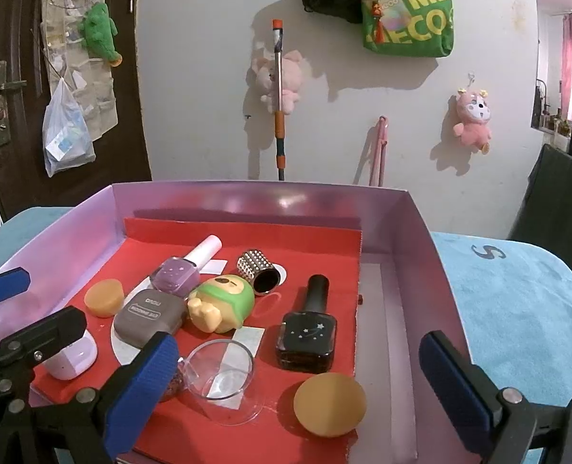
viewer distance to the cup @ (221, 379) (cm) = 16.1
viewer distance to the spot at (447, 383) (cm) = 7.5
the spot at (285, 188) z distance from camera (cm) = 25.6
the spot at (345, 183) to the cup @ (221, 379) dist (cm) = 111.7
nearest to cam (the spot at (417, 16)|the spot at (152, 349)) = spot at (152, 349)
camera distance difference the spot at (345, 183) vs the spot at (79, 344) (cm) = 104.8
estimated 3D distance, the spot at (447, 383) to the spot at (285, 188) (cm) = 20.7
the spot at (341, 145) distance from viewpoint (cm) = 112.3
